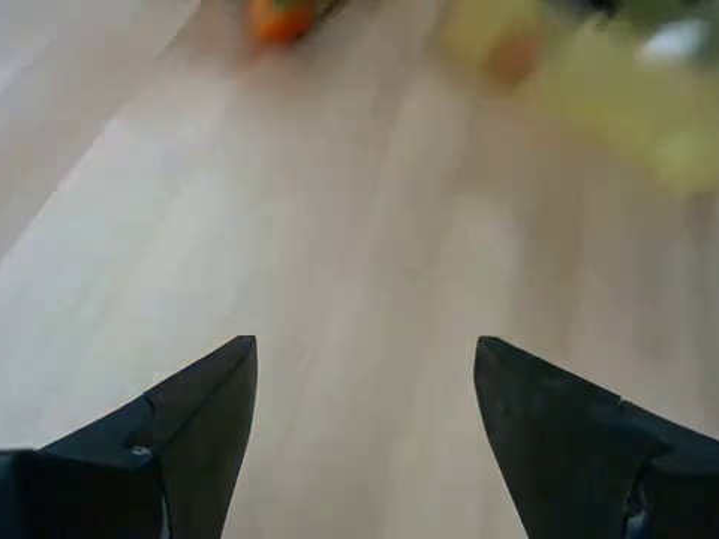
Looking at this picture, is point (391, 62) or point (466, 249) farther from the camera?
point (391, 62)

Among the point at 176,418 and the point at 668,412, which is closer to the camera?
the point at 176,418

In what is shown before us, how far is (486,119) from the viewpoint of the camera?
1.112 ft

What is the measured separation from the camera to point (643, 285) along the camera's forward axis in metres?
0.33

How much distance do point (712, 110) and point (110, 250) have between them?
15.13 inches

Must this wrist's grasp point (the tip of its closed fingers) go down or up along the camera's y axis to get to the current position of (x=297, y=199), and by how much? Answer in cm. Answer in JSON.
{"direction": "up", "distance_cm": 5.7}

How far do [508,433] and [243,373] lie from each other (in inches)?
2.01

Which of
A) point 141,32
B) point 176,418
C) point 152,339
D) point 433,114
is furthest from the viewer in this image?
point 433,114

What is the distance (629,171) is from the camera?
14.69 inches

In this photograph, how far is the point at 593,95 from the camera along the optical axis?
1.157ft

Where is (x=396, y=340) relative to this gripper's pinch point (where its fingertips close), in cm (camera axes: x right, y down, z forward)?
(1.5, 1.5, 13.2)

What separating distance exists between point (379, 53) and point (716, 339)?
290 mm

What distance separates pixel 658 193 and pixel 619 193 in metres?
0.04

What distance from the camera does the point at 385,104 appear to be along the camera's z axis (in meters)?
0.31

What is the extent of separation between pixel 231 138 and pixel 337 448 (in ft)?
0.55

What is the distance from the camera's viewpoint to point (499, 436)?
95 mm

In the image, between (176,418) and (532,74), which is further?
(532,74)

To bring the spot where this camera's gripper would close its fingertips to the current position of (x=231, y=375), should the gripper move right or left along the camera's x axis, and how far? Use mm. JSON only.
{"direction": "left", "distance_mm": 25}

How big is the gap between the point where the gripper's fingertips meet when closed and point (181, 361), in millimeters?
120

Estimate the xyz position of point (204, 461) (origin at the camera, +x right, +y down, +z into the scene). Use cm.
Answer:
(-2.4, 3.0, 7.3)

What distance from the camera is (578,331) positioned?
0.944 ft

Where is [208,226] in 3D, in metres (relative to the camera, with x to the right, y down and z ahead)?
(-0.073, -0.021, 0.230)

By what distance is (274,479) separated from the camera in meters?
0.20

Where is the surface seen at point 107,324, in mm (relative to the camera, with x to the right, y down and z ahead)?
(-106, 23, 195)

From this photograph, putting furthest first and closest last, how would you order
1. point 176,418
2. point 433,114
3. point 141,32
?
point 433,114 → point 141,32 → point 176,418

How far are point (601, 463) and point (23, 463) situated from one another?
67 millimetres

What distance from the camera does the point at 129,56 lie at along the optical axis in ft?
0.83
